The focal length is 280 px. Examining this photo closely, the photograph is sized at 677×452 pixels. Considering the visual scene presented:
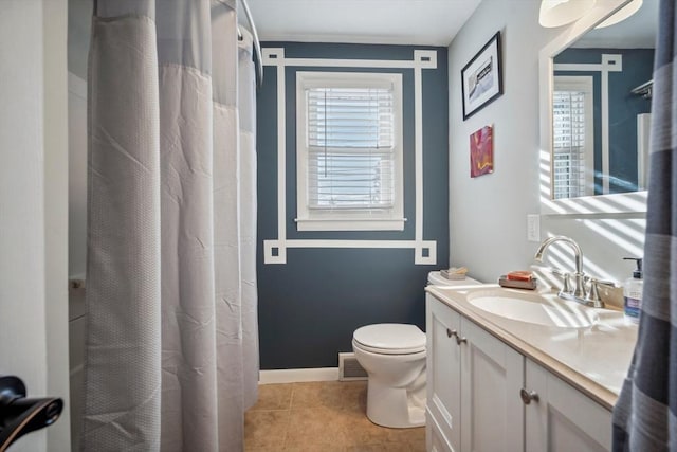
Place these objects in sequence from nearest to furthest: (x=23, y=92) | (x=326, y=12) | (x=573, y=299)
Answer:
1. (x=23, y=92)
2. (x=573, y=299)
3. (x=326, y=12)

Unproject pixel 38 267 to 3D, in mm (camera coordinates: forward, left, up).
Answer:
(387, 411, -57)

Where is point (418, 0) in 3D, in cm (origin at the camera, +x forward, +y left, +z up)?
(171, -48, 136)

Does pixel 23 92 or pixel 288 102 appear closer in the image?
pixel 23 92

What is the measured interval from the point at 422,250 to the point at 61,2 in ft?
6.74

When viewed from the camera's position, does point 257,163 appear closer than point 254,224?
No

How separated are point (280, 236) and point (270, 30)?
1438 millimetres

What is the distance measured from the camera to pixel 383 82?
2104 millimetres

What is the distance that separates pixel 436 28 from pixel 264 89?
1.27m

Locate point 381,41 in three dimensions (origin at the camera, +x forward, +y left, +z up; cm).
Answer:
(207, -31, 135)

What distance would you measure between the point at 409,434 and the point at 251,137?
1.79 metres

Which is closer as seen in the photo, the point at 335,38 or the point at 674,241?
the point at 674,241

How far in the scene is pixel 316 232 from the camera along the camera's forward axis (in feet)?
6.84

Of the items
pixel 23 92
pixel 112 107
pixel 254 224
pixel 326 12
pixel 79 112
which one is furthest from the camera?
pixel 326 12

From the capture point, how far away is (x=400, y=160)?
211cm

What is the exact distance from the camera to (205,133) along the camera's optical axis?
30.9 inches

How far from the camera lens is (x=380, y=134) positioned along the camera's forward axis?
83.7 inches

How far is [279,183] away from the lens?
2061 millimetres

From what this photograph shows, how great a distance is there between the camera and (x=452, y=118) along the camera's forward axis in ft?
6.82

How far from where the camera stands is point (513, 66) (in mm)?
1439

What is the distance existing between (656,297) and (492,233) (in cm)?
129

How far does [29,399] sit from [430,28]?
245 cm

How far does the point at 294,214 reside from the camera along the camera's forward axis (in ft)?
6.81
